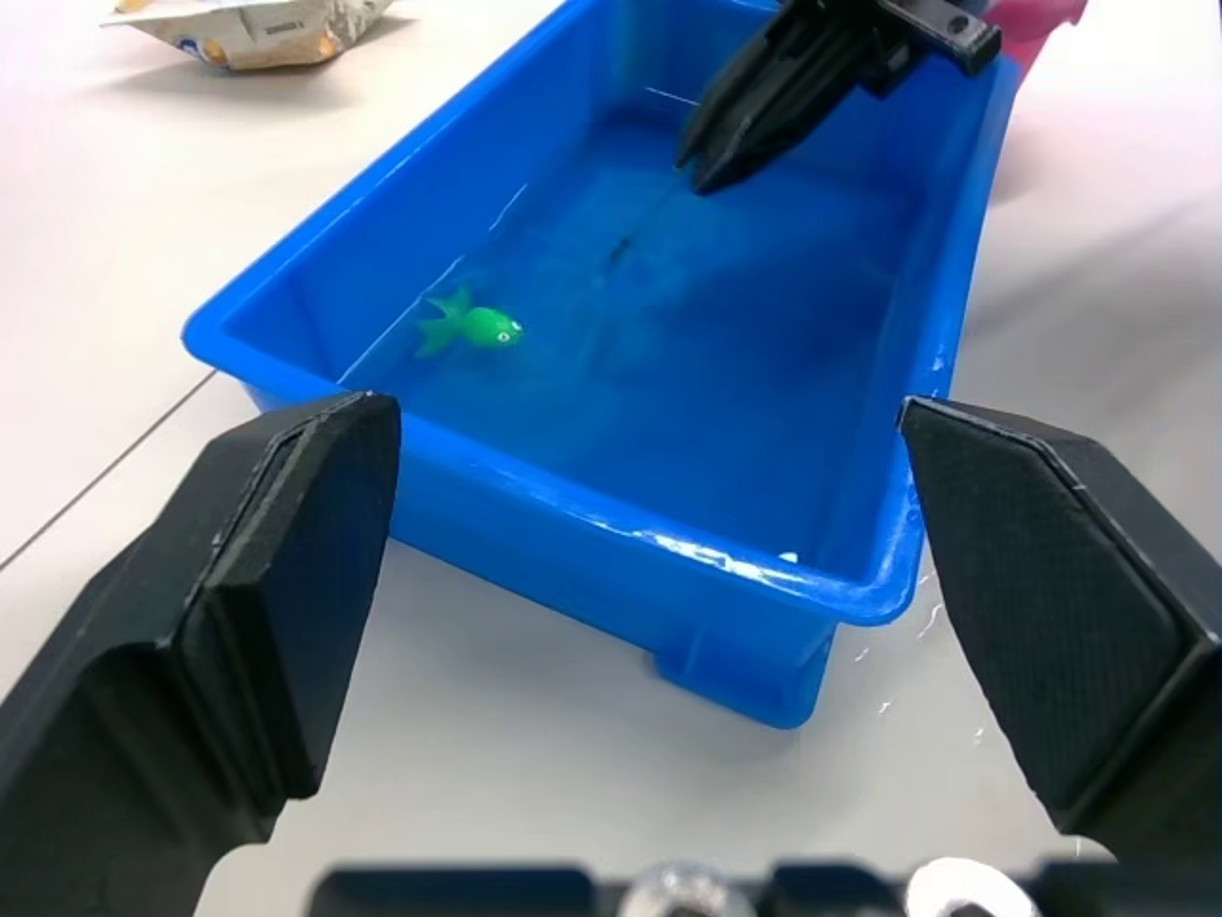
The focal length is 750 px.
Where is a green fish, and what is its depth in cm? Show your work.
Location: (485, 325)
Endpoints: (419, 325), (506, 316)
Size in the image = √((506 - 419)² + (325 - 316)²) = 87 px
True size ≈ 3.2 cm
Distance = focal length · true size / size in the image = 750 · 3.2 / 87 = 27.6 cm
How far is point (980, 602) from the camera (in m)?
0.081
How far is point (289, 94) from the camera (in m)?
0.448
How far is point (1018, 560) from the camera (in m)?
0.073
